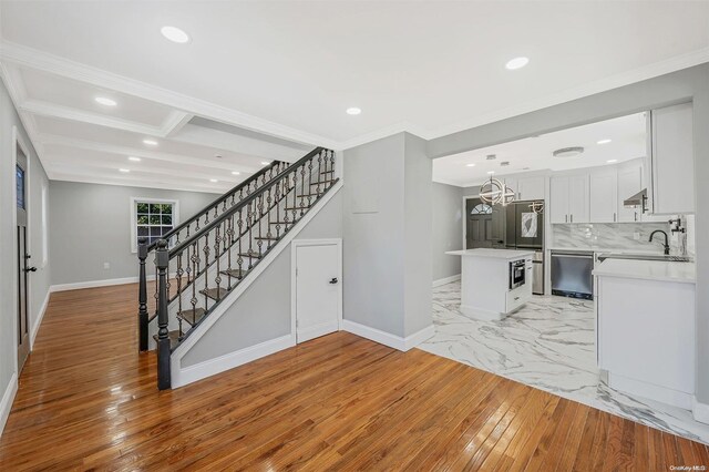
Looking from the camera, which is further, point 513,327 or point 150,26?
point 513,327

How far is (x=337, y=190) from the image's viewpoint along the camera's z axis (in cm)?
417

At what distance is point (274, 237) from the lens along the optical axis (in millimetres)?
3934

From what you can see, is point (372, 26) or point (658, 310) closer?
point (372, 26)

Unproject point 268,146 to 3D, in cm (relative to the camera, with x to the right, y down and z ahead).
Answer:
(-127, -132, 443)

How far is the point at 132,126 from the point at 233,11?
248 centimetres

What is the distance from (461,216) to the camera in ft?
26.1

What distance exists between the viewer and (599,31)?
1.87 m

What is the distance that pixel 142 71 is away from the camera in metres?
2.33

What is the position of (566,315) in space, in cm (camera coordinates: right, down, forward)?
(343, 128, 482)

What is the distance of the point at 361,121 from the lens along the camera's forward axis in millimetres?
3369

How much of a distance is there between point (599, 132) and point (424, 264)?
279 cm

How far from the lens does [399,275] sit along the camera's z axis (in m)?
3.55

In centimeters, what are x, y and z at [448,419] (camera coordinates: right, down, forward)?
(71, 139, 227)

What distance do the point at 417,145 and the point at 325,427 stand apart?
308cm

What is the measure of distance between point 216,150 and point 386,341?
3583 millimetres

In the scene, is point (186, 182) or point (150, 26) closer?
point (150, 26)

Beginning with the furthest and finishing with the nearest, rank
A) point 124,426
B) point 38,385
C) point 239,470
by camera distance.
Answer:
point 38,385
point 124,426
point 239,470

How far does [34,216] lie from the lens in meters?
4.15

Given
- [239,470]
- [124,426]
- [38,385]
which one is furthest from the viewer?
[38,385]

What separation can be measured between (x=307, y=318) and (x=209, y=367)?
1.23 meters

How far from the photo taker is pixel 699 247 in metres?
2.17

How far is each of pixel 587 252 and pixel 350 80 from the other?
5782mm
